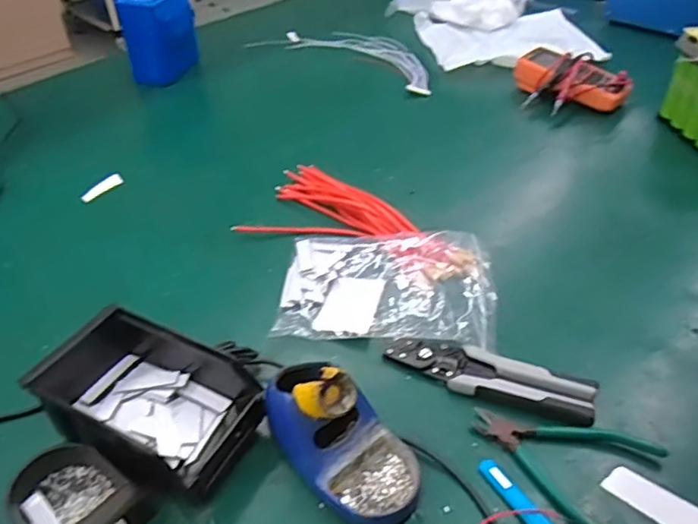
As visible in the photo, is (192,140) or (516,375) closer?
(516,375)

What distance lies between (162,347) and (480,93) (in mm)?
710

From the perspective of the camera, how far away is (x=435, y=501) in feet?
1.543

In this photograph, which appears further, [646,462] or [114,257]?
[114,257]

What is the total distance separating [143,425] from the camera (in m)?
0.505

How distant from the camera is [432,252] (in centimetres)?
66.6

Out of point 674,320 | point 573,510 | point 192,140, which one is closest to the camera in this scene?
point 573,510

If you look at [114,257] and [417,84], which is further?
[417,84]

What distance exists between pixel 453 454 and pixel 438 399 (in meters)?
0.056

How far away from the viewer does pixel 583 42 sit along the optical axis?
111.1 cm

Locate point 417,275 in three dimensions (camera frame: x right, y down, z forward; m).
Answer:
(0.075, 0.014, 0.644)

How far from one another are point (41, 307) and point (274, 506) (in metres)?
0.372

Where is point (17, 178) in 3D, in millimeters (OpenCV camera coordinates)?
(-472, -119, 840)

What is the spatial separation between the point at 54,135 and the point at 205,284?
46.6cm

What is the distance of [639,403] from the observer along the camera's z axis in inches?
21.57

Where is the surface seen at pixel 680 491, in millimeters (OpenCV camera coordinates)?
(265, 184, 473)

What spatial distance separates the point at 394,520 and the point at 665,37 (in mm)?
1125

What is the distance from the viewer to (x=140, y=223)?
0.770 meters

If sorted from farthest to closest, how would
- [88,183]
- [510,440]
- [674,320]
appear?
[88,183] → [674,320] → [510,440]

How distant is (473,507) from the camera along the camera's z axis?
1.522 ft

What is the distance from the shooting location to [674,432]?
0.514m

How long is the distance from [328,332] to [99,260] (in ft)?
1.045

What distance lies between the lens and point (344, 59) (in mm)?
1129
